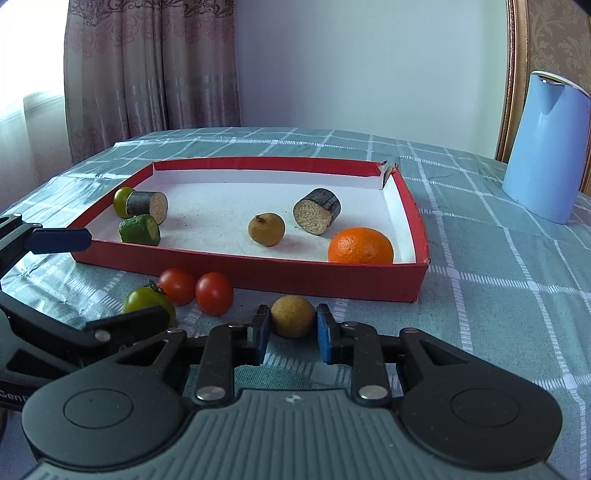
Q: Length of the orange (longest side)? (Unit: meters) Return JSON.
A: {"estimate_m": 0.043}
Q: dist the brown fruit located at column 267, row 227 to the green lime located at column 120, row 200? (Unit: meters) Return JSON.
A: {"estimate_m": 0.182}
Q: How far should the jaws open to grab the brown fruit located at column 267, row 227? (Unit: meters) Return JSON.
A: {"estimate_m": 0.029}
Q: dist the orange located at column 362, row 245 to the small yellow-brown fruit located at column 292, row 312? (Unit: meters) Return JSON.
A: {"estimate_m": 0.068}
